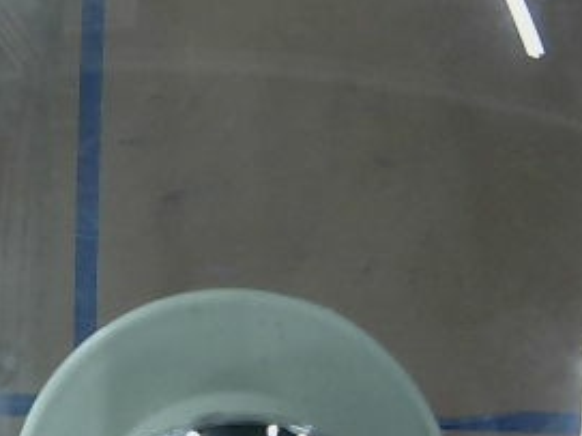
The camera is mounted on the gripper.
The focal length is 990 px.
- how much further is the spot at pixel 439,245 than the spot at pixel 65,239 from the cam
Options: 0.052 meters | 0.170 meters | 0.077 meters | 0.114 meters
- 0.077 meters
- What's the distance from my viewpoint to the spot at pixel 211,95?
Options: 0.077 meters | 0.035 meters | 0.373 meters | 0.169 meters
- 0.373 meters
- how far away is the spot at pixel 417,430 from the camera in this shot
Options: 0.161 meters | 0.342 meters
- 0.161 meters
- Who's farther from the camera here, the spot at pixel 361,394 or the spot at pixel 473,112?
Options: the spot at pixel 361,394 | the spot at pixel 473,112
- the spot at pixel 473,112
